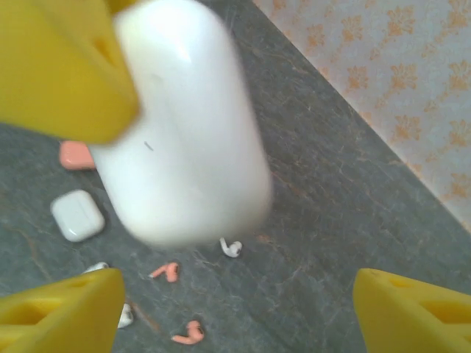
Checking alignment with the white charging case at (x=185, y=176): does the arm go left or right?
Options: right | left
left
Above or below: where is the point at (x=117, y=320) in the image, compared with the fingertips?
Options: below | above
below
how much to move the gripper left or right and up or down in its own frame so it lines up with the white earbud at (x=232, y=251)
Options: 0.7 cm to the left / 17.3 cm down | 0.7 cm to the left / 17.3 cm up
0.7 cm to the left / 17.3 cm down
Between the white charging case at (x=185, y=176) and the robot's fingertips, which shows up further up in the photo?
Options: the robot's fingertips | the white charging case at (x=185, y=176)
the white charging case at (x=185, y=176)
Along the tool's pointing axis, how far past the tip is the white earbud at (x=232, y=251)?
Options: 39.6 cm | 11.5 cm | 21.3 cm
21.3 cm
